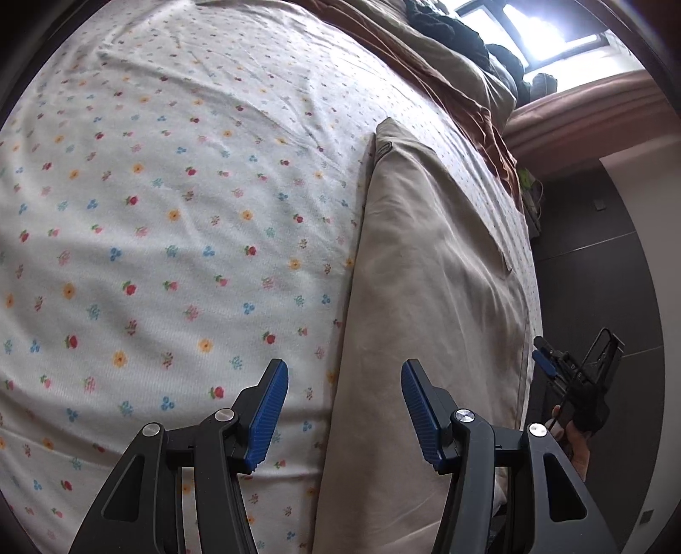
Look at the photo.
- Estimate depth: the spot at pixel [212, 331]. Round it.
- 13cm.
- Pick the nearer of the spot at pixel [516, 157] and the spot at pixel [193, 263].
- The spot at pixel [193, 263].
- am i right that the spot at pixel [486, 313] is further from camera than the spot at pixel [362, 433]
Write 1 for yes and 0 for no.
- 1
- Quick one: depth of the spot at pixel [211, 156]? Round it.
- 15cm.
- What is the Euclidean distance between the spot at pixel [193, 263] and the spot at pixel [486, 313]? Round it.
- 25cm.
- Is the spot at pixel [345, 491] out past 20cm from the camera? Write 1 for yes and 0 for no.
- 0
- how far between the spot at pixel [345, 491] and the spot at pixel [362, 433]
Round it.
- 4cm.
